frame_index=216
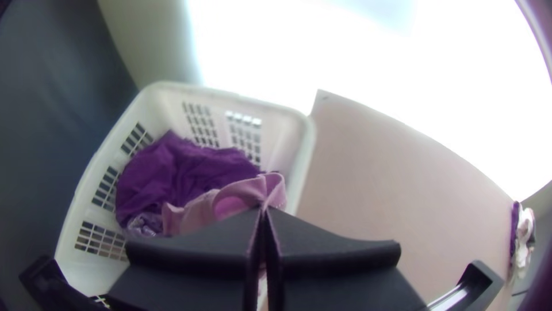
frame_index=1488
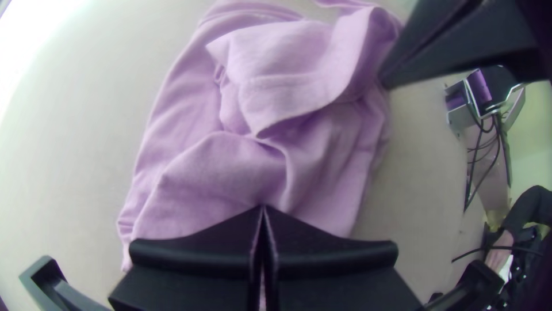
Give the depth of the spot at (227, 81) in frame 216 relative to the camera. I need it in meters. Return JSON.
{"result_m": 0.670}
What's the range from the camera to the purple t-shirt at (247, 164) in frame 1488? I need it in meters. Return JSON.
{"result_m": 0.099}
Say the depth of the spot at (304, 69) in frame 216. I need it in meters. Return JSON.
{"result_m": 0.516}
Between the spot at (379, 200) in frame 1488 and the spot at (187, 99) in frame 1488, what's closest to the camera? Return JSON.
{"result": "spot at (187, 99) in frame 1488"}
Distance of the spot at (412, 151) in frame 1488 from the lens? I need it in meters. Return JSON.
{"result_m": 0.183}
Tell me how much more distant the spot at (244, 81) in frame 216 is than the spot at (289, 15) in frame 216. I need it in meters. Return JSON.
{"result_m": 0.250}
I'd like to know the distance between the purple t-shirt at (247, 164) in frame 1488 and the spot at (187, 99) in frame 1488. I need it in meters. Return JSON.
{"result_m": 0.068}
